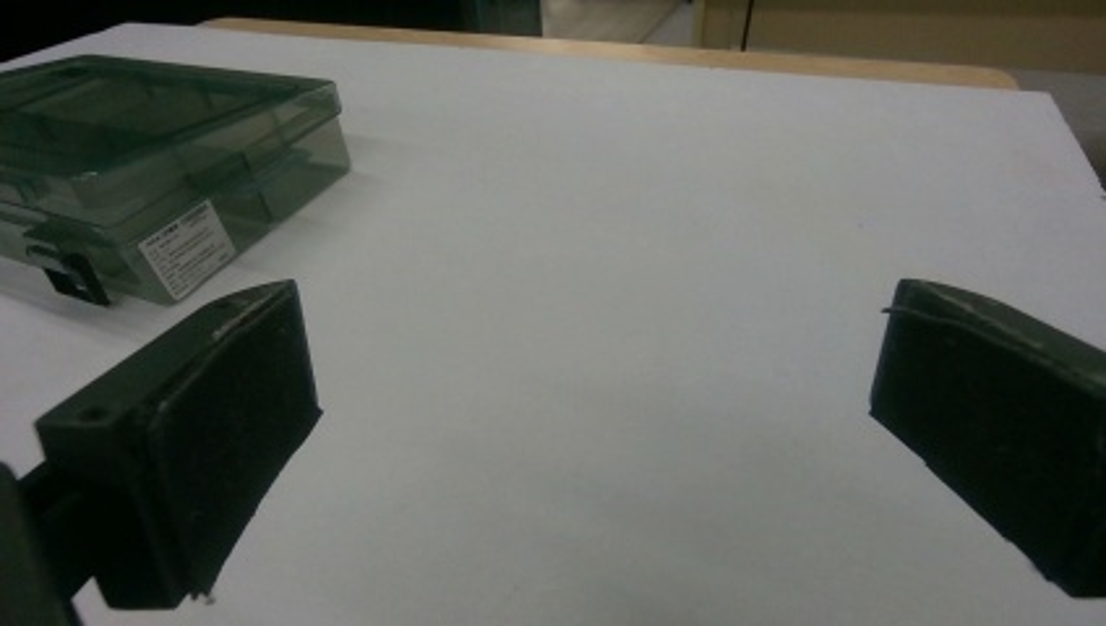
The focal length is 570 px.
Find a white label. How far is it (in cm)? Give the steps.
Pixel: (186, 251)
Edge pixels: (156, 273), (223, 228)
Apparent size = sqrt((223 - 156)^2 + (273 - 228)^2) = 81 px
True size ≈ 3.3 cm
Distance from the camera = focal length * true size / apparent size = 570 * 3.3 / 81 = 23.2 cm
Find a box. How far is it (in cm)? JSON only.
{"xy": [168, 157], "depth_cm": 23.5}
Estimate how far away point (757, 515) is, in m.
0.153
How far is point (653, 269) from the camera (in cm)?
23.4
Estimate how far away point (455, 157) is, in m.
0.321
